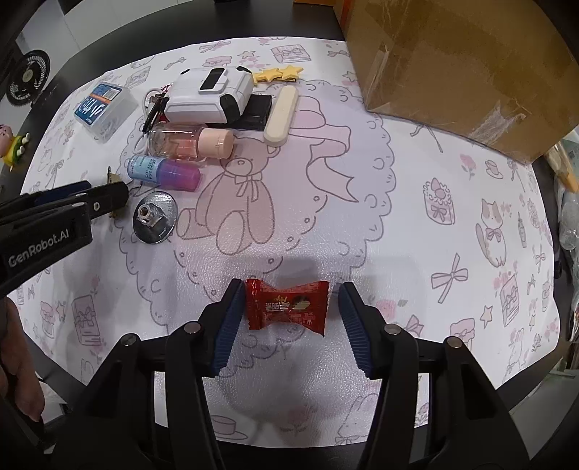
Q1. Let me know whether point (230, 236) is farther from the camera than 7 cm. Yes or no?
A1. yes

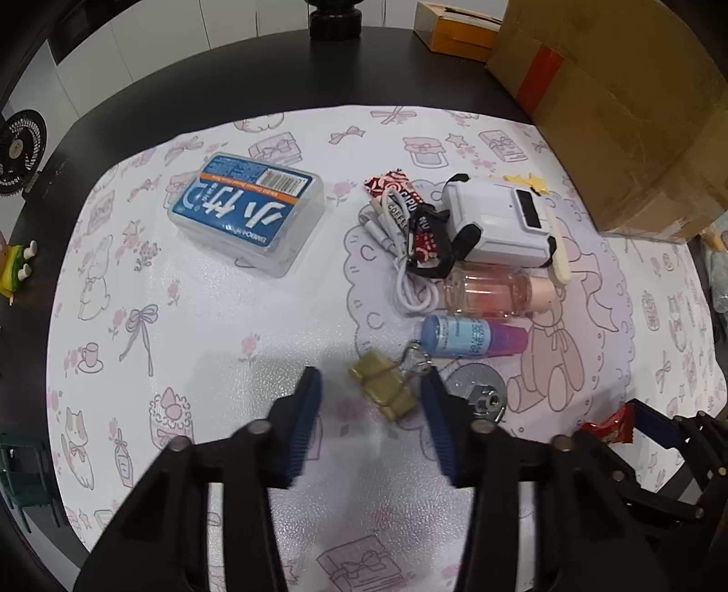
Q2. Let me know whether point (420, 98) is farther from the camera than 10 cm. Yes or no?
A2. yes

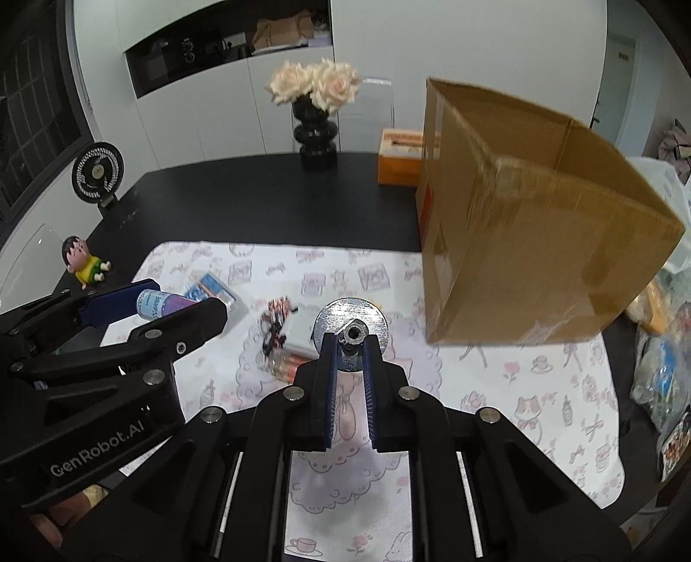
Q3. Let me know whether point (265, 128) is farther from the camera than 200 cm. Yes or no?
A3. no

